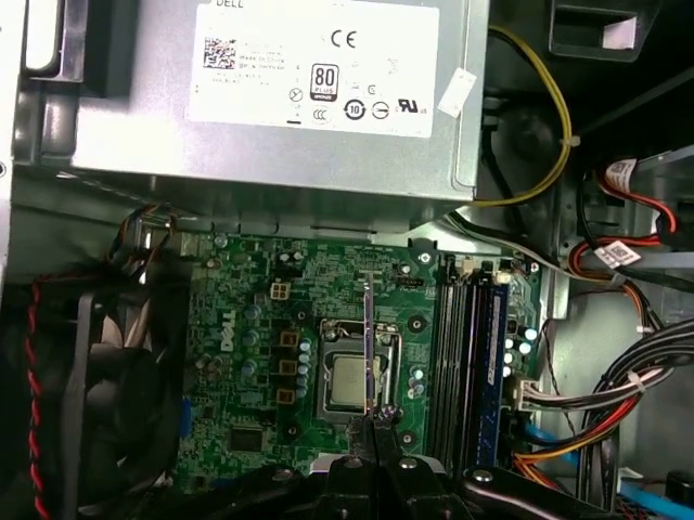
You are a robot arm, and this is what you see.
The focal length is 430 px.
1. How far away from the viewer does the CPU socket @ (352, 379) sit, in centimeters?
Maybe 27.3 cm.
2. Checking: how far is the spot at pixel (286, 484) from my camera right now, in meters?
It's about 0.099 m away.
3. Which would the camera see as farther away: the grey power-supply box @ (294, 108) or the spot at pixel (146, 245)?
The spot at pixel (146, 245) is farther.
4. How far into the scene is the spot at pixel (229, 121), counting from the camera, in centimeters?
Close to 13.6 cm.
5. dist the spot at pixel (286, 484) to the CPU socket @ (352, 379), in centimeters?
About 17.6 cm.
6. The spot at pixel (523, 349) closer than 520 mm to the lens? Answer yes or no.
Yes
